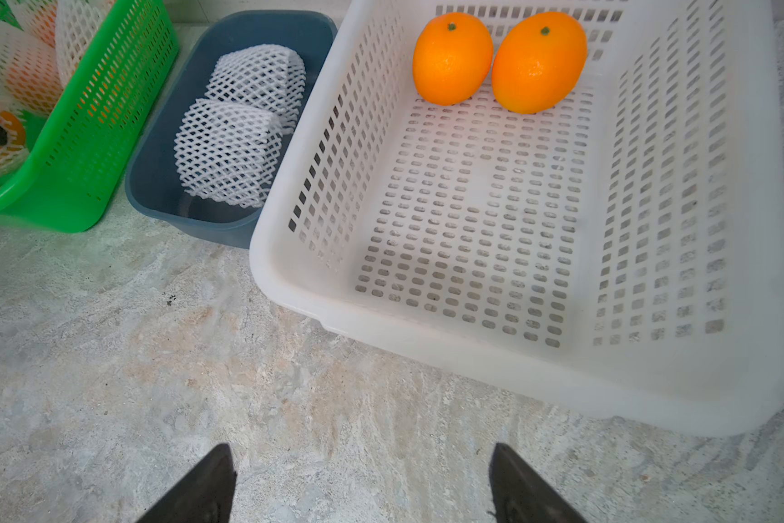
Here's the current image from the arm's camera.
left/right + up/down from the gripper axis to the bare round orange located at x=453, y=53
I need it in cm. 8.6 right / 13.7 up
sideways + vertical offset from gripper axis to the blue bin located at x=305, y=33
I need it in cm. 6.1 left / 16.4 up
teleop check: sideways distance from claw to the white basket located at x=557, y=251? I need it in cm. 16.7 right
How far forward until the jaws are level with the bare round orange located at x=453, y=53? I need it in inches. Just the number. 10.9
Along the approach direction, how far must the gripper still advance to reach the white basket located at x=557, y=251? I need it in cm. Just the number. 18.1
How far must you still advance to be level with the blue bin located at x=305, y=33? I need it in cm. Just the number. 35.3
